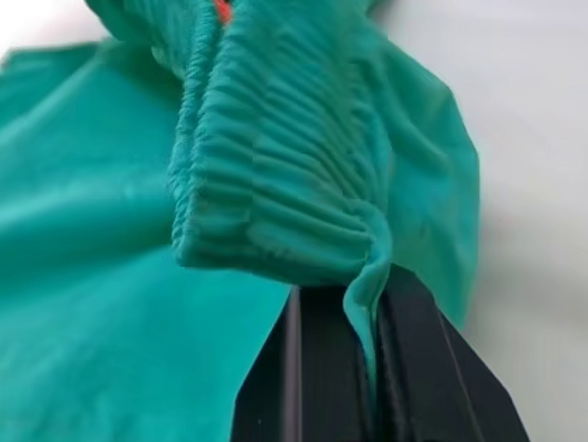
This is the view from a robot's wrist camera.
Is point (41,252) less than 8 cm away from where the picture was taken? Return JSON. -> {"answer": false}
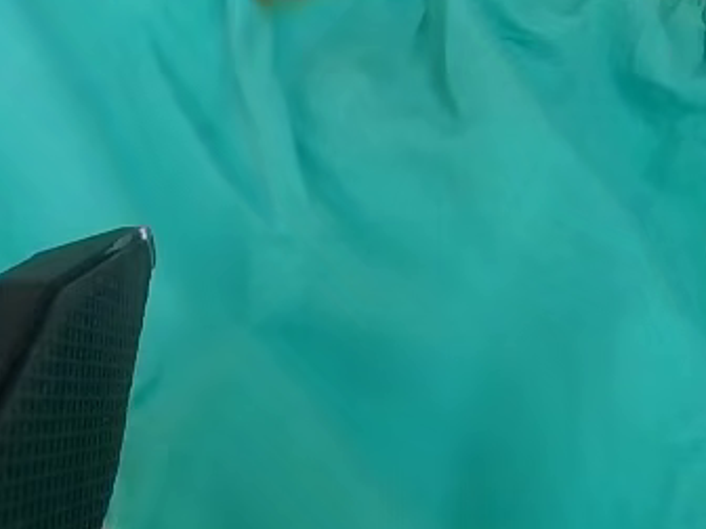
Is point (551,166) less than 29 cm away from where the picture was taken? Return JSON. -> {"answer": true}
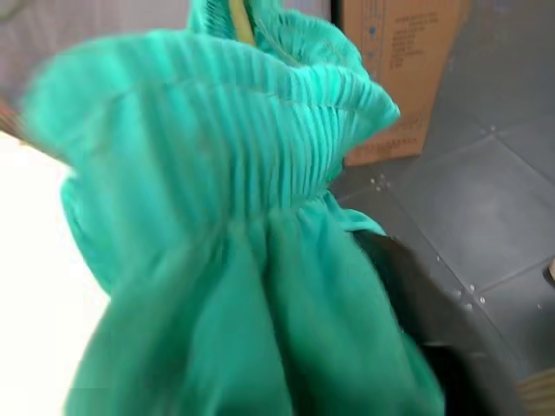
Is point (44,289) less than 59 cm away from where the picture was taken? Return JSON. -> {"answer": true}
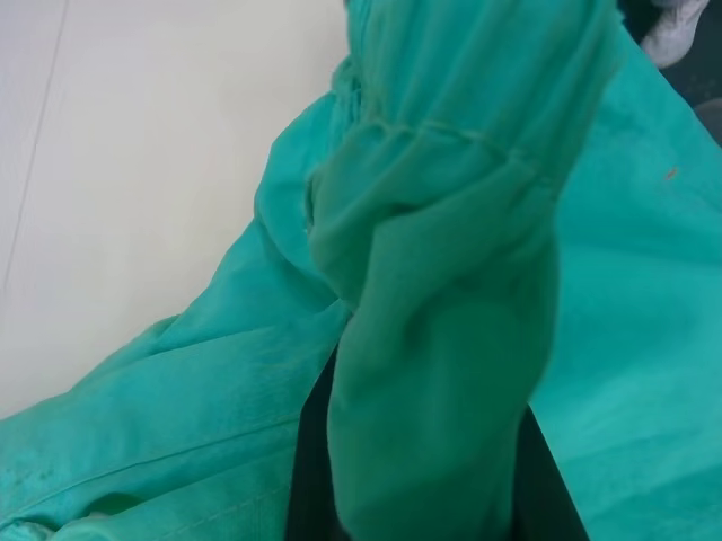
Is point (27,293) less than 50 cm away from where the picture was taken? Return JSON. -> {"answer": true}
